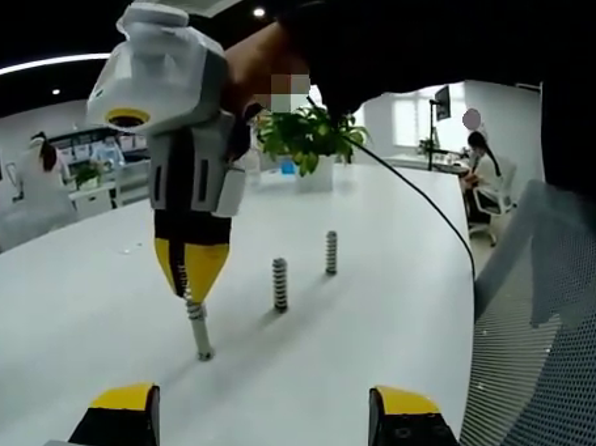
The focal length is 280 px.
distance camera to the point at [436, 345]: 22 centimeters.
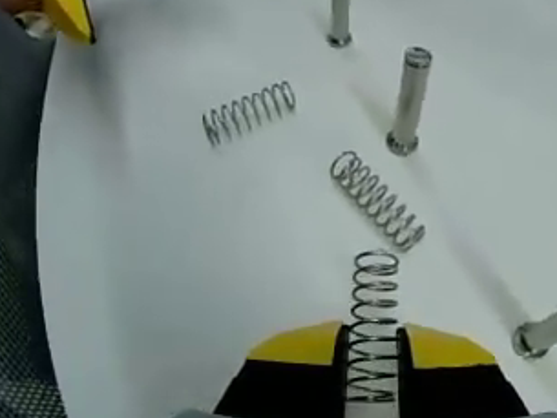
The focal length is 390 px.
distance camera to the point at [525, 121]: 19 centimeters.
